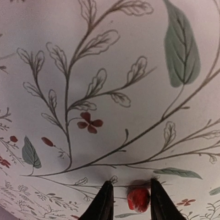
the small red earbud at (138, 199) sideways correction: right: 0.5 cm
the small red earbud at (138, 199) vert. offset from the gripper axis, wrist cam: down: 1.1 cm
